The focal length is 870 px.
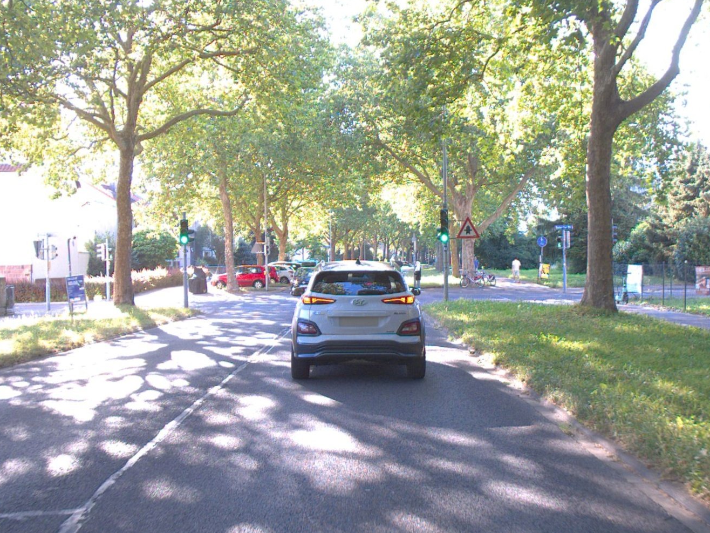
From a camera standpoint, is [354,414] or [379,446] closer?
[379,446]

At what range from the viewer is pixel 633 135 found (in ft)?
88.1

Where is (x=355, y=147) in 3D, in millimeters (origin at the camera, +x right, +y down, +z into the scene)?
(29, -6053, 46519)

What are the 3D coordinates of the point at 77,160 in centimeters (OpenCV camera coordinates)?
(-1120, -406, 3527)

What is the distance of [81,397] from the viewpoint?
10508 mm

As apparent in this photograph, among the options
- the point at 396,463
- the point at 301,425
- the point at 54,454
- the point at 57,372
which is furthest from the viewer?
the point at 57,372

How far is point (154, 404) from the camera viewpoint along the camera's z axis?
1002cm

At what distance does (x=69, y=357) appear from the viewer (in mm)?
15685

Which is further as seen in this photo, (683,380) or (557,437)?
(683,380)

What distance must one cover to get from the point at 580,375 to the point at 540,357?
5.13ft

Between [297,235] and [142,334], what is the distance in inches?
2306

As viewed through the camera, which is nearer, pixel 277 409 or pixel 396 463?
pixel 396 463

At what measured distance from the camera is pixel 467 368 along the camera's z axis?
12.9 meters

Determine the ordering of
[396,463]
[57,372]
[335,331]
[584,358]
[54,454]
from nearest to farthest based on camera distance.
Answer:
[396,463] < [54,454] < [335,331] < [584,358] < [57,372]

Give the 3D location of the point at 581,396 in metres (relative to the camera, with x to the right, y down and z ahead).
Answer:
(2.37, 1.30, 9.13)

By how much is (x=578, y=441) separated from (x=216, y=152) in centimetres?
4167

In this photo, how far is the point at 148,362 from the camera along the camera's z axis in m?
14.5

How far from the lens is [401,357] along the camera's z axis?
1101cm

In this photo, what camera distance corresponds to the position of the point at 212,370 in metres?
13.2

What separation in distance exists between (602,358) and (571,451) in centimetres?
505

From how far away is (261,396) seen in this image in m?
10.4

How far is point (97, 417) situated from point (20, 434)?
88 centimetres

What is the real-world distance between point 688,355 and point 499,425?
5.07 m
